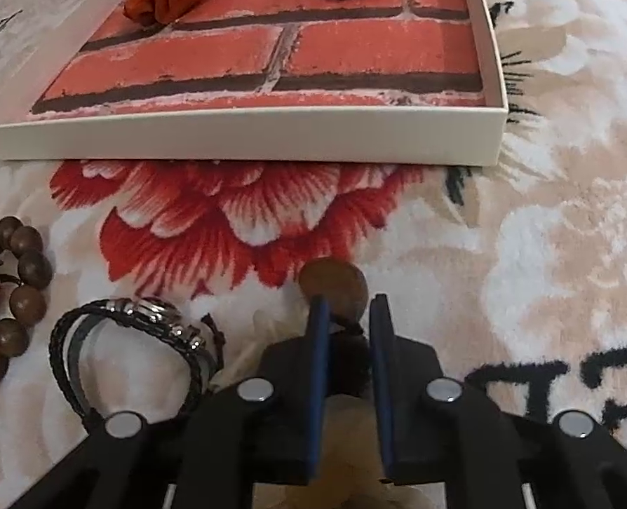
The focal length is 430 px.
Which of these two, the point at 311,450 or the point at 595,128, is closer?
the point at 311,450

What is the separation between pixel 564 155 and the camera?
176 millimetres

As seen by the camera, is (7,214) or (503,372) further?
(7,214)

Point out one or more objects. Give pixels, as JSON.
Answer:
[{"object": "brown bead", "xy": [334, 285]}]

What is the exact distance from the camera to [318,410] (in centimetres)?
7.9

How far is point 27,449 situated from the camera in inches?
5.84

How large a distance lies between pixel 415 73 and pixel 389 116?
75mm

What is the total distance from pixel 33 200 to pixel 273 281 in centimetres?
17.4

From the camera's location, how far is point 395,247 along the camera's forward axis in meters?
0.172

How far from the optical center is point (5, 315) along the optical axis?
19.0 centimetres

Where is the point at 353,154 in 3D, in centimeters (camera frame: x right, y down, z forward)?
(1.7, -4.4, 18.8)

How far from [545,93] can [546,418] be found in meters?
0.166

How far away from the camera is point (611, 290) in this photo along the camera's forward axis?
140 millimetres

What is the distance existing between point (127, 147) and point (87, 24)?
212 mm

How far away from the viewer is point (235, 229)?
0.190m

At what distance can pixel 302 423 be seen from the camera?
0.251 feet

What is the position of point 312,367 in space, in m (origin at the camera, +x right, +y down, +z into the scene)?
(0.000, 0.024, 0.089)

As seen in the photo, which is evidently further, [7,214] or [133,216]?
[7,214]
